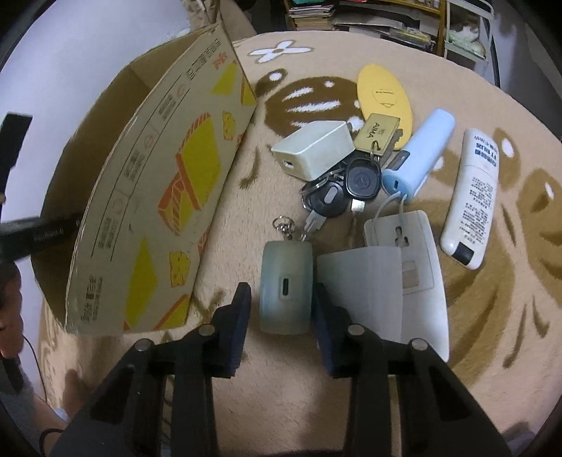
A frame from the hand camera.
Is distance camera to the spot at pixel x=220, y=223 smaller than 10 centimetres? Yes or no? no
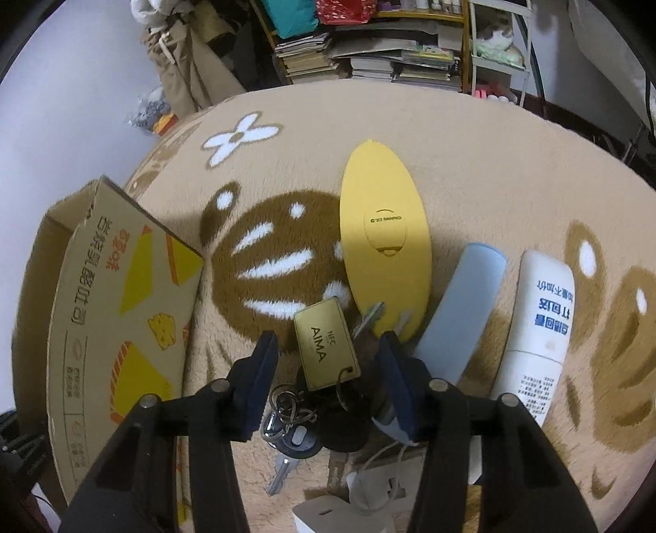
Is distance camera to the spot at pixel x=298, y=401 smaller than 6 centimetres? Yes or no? no
